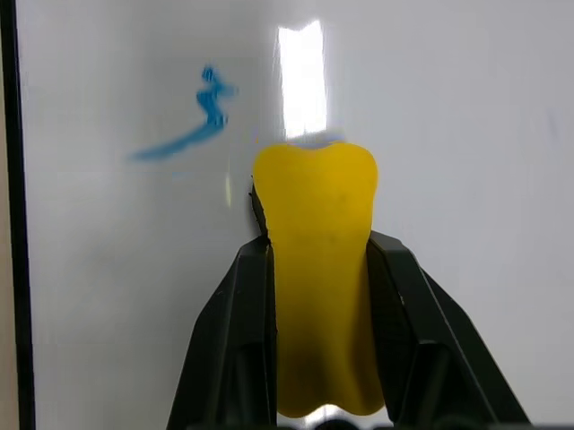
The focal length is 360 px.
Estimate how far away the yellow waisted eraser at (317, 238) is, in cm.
8.6
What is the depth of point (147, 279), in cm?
10.4
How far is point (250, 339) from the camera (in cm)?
6.1
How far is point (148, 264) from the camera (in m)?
0.104
